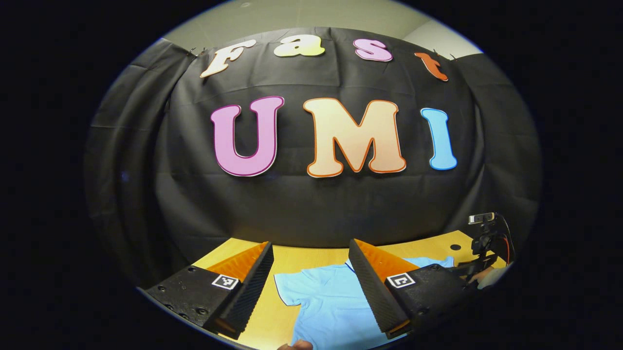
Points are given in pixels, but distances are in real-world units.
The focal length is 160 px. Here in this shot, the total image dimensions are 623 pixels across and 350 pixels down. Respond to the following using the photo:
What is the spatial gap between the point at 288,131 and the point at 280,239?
449 mm

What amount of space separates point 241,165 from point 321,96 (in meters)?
0.394

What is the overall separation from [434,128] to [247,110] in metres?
0.717

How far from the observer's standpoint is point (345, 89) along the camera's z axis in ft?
1.551

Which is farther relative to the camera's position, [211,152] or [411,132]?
[211,152]

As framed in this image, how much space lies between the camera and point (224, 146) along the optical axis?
1.673 ft

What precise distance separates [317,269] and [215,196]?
1.579ft

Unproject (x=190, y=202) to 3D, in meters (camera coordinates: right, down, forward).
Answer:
(-0.542, 0.132, 0.534)

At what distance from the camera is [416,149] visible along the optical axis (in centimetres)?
45.3

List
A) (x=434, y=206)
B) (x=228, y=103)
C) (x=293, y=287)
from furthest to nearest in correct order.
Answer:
1. (x=228, y=103)
2. (x=434, y=206)
3. (x=293, y=287)

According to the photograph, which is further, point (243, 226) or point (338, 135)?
point (243, 226)

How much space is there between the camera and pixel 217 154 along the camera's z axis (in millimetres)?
516

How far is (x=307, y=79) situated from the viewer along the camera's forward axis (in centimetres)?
47.9

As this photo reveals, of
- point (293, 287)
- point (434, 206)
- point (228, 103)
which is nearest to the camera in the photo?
point (293, 287)

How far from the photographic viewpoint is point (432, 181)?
44.4 centimetres

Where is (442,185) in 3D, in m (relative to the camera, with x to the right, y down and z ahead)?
(0.497, 0.037, 0.433)

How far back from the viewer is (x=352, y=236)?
0.510 m

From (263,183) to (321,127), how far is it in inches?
11.41

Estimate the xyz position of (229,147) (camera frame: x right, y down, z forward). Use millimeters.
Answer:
(-303, -123, 508)

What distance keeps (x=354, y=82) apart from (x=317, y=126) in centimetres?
26.3

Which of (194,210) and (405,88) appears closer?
(405,88)

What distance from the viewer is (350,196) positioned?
1.599ft

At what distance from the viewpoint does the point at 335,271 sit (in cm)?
36.4
